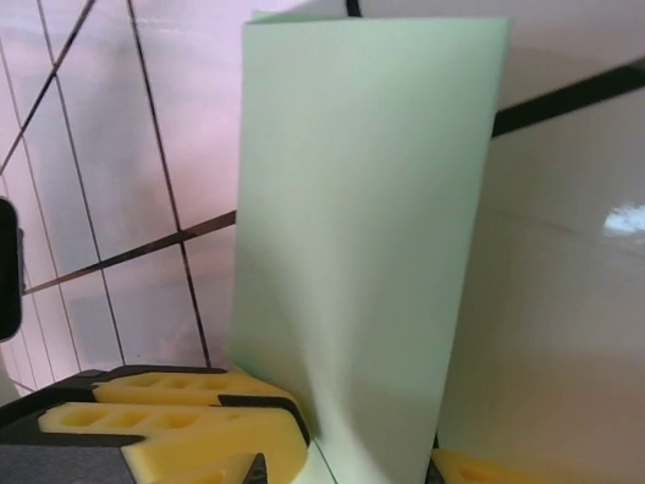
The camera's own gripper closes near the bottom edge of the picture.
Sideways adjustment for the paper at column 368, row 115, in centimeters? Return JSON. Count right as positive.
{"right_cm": 0.5}
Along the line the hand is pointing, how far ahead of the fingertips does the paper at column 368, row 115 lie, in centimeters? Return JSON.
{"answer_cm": 3.2}
